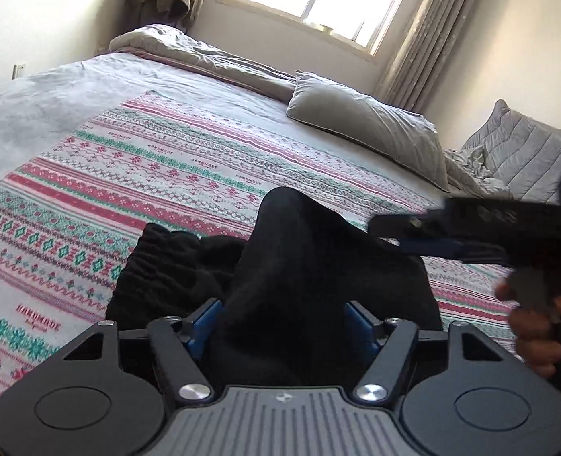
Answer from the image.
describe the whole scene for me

A dark, soft, bunched-up item sits on a bed right in front of the black gripper. Pillows lie further back, with a bright window and a curtain behind the bed. Another dark mechanical part, blurred, comes in from the right edge.

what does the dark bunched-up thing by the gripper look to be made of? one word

Fabric

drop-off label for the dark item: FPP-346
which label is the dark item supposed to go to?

The dark item goes to FPP-346.

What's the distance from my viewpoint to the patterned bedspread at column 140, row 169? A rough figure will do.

Around 36 cm.

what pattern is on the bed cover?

It has rows of small red, pink and green motifs forming stripes on a pale background.

